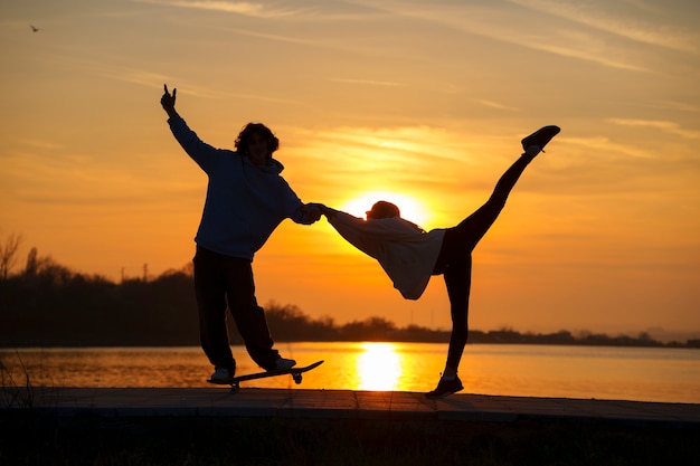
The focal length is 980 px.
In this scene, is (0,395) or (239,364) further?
(239,364)

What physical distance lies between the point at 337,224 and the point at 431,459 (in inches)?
126

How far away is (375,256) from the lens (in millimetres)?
9430

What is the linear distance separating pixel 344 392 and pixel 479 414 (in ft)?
5.79

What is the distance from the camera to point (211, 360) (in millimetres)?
9273

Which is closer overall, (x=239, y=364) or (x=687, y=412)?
(x=687, y=412)

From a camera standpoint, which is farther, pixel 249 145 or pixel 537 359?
pixel 537 359

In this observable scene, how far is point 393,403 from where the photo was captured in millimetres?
7848

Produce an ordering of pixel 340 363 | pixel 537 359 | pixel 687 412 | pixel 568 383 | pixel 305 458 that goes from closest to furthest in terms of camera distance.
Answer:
pixel 305 458, pixel 687 412, pixel 568 383, pixel 340 363, pixel 537 359

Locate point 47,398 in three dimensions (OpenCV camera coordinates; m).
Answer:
(-2.43, 1.33, 7.91)

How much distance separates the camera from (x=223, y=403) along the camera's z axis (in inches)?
297

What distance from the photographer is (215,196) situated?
9133 millimetres

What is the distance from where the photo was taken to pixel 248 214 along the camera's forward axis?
909 centimetres

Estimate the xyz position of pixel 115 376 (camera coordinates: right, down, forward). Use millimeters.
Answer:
(-8528, 5211, 35844)

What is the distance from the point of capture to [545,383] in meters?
34.0

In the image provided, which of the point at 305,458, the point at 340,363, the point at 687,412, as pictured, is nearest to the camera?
the point at 305,458

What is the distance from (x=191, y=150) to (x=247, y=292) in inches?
56.2

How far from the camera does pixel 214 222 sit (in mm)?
9102

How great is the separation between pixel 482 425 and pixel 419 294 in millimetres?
1930

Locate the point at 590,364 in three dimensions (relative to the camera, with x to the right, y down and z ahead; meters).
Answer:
(13.93, 7.63, 56.91)

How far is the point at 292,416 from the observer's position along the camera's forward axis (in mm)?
7219

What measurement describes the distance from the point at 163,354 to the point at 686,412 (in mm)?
62906

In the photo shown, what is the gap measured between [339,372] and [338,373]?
4.33ft
